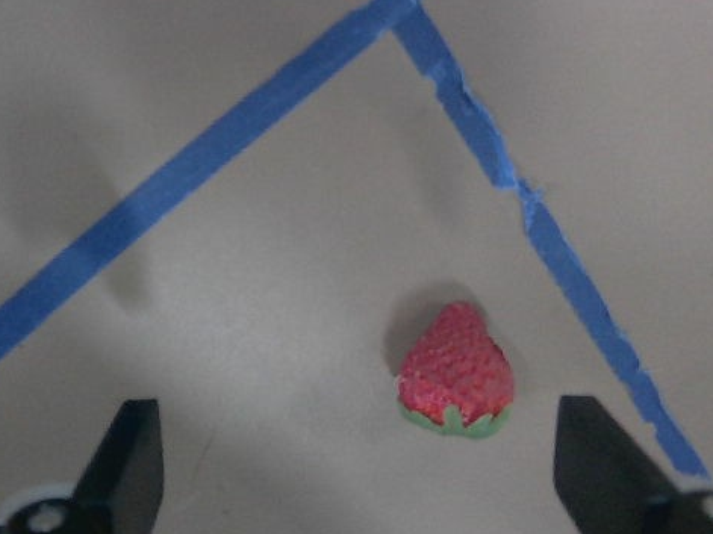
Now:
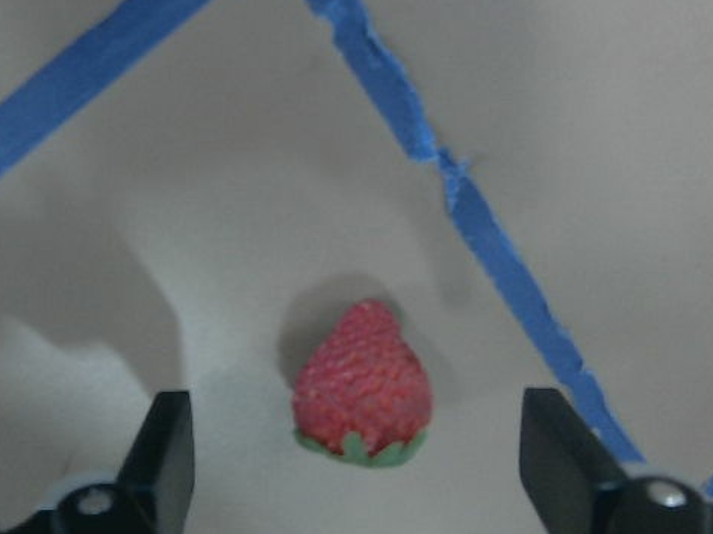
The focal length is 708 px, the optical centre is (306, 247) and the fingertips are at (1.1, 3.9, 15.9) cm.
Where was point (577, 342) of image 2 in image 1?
[635, 344]
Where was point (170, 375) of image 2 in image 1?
[299, 358]
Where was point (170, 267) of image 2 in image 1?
[301, 273]
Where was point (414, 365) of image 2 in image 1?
[499, 354]
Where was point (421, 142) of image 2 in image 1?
[504, 174]
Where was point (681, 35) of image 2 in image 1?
out of view
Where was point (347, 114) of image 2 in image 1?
[445, 152]
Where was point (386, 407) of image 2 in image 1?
[479, 386]
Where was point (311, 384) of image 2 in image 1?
[416, 367]
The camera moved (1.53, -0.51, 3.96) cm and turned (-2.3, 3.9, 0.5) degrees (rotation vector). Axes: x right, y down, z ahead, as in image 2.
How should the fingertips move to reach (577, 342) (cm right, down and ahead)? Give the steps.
Same point in image 1: (635, 344)
Lens distortion: small
Without the rotation = (635, 344) rotated by (2.3, -3.9, -0.5) degrees = (577, 310)
Parallax in y = 310 - 342 = -32 px
Pixels from centre = 310 - 247 = 63 px
Depth = (focal length · move down - pixels from centre · move ahead) / parallax = (708 · (-0.51) - 63 · 3.96) / (-32) = (-361.08 - 249.48) / (-32) = -610.56 / (-32) = 19.1 cm
Right of the camera = (x - centre x) · depth / focal length = (577 - 306) · 19.1 / 708 = 7.3 cm
Down from the camera = (y - centre y) · depth / focal length = (342 - 247) · 19.1 / 708 = 2.6 cm
From the fingertips = (right, down, depth) - fingertips = (7.3, 2.6, 19.1) - (1.1, 3.9, 15.9) = (6.2, -1.3, 3.2) cm
Would the fingertips close on that exact spot? no
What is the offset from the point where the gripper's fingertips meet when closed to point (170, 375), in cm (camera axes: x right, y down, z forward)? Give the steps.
Same point in image 1: (299, 358)
Lens distortion: small
Without the rotation = (299, 358) rotated by (2.3, -3.9, -0.5) degrees = (252, 330)
Parallax in x = 252 - 170 = 82 px
Pixels from centre = 252 - 306 = -54 px
Depth = (focal length · move right - pixels from centre · move ahead) / parallax = (708 · 1.53 - (-54) · 3.96) / 82 = (1083.24 - (-213.84)) / 82 = 1297.08 / 82 = 15.8 cm
Right of the camera = (x - centre x) · depth / focal length = (170 - 306) · 15.8 / 708 = -3.0 cm
Down from the camera = (y - centre y) · depth / focal length = (375 - 247) · 15.8 / 708 = 2.9 cm
From the fingertips = (right, down, depth) - fingertips = (-3.0, 2.9, 15.8) - (1.1, 3.9, 15.9) = (-4.1, -1.0, -0.1) cm
Would the fingertips close on that exact spot? maybe
